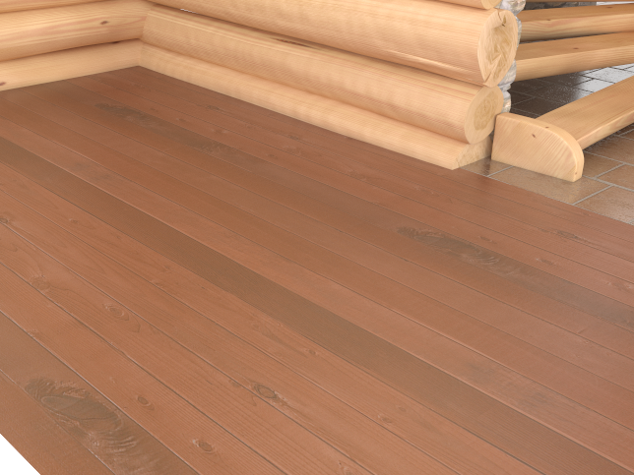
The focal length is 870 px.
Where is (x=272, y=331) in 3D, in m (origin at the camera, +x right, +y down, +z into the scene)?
(-0.17, 0.36, 3.30)

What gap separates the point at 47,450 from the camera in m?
2.62

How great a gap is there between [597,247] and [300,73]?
2.36 m

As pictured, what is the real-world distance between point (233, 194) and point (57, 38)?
8.46ft

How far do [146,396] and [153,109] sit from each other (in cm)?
326

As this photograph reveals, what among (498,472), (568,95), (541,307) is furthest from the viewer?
(568,95)

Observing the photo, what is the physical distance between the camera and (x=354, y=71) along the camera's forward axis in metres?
5.36

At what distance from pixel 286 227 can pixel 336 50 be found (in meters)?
1.83

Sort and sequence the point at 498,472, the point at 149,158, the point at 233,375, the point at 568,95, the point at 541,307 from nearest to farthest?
the point at 498,472
the point at 233,375
the point at 541,307
the point at 149,158
the point at 568,95

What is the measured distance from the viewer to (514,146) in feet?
16.4

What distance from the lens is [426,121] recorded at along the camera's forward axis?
5031mm

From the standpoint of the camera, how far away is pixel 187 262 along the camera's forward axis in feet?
12.4

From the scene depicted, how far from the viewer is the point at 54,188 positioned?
4.48 m

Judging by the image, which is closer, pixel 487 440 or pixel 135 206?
pixel 487 440

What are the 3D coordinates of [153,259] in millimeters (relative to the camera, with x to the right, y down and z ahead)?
(-719, 95, 3796)

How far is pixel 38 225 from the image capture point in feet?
13.3

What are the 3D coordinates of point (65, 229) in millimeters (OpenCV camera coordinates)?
(-1179, -37, 4030)

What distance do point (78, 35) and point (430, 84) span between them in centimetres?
283

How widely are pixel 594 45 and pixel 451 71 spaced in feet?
5.31

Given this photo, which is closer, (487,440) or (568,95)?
(487,440)

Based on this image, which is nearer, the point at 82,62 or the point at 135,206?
the point at 135,206

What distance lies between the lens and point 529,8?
292 inches

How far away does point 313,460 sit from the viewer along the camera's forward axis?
2645mm
